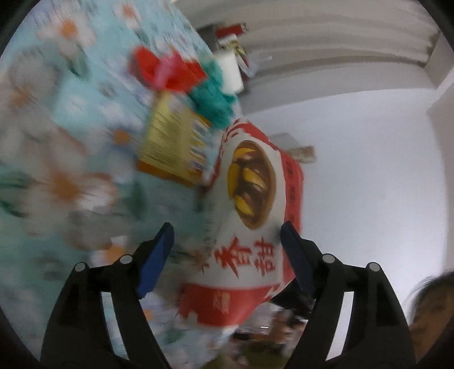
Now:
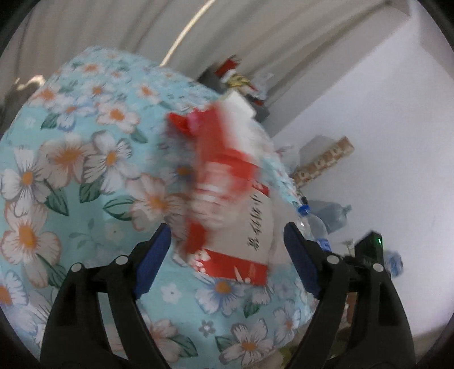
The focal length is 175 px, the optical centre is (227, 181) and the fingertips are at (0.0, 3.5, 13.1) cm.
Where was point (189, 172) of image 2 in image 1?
[132, 139]
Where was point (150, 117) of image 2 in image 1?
[112, 44]
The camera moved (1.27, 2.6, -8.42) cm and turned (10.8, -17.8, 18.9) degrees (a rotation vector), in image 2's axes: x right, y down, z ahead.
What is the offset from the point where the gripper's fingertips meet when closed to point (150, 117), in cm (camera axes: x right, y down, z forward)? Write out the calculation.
In image 1: (112, 44)
Lens distortion: too large to triangulate
Estimated depth ≈ 23.0 cm
Right of the camera ≈ -11.5 cm
Down from the camera ≈ -9.5 cm
From the fingertips = (right, down, depth) - fingertips = (-11.5, -9.5, 23.0) - (0.0, 3.5, 13.1) = (-11.5, -13.0, 9.9) cm
Between the fingers? no
